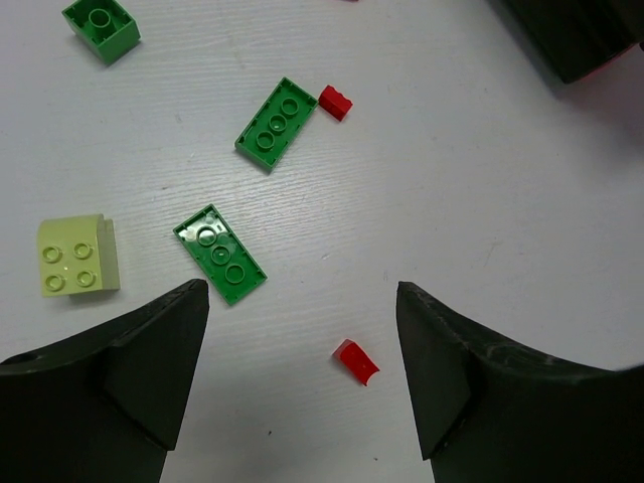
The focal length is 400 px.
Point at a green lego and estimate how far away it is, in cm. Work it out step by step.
Location: (276, 125)
Opposite edges: (259, 111), (295, 137)
Span in pixels = sqrt((295 - 259)^2 + (137 - 111)^2) = 44 px
True span: about 3.3 cm
Distance from the camera = focal length * true span / span in pixels = 400 * 3.3 / 44 = 30.0 cm
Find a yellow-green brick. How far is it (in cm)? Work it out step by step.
Location: (76, 246)
Opposite edges: (38, 259), (114, 251)
Span in pixels = sqrt((114 - 38)^2 + (259 - 251)^2) = 76 px
True span: about 4.2 cm
Distance from the camera = focal length * true span / span in pixels = 400 * 4.2 / 76 = 22.1 cm
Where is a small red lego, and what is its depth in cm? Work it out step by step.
Location: (334, 103)
Opposite edges: (321, 92), (347, 112)
Span in pixels = sqrt((347 - 321)^2 + (112 - 92)^2) = 33 px
True span: about 2.4 cm
Distance from the camera = focal length * true span / span in pixels = 400 * 2.4 / 33 = 29.1 cm
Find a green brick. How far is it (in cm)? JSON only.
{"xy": [102, 22], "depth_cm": 26.4}
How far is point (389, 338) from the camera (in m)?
0.30
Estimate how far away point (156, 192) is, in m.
0.27
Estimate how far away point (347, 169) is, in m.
0.31
